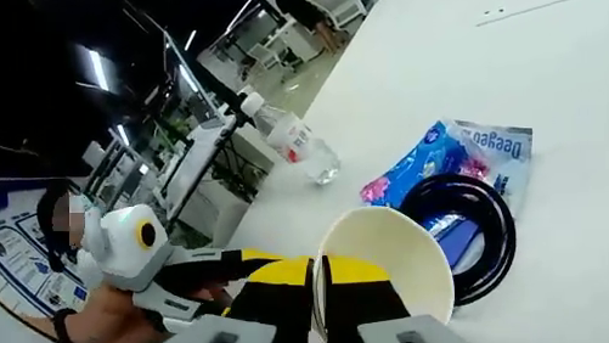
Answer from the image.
**Question:** Assess: is the bottle narrow enough for a finger spread of 1in?
[A] Yes
[B] No
**Answer:** B

**Question:** To reach the paper cup in this image, which way should the bottle go vertically?
[A] down
[B] up
**Answer:** A

**Question:** Which side of the image would the paper cup move toward on its way to the bottle, the left or the right?
[A] left
[B] right
**Answer:** A

**Question:** Camera-relative depth: does the bottle move closer or farther to get to the paper cup?
[A] farther
[B] closer
**Answer:** B

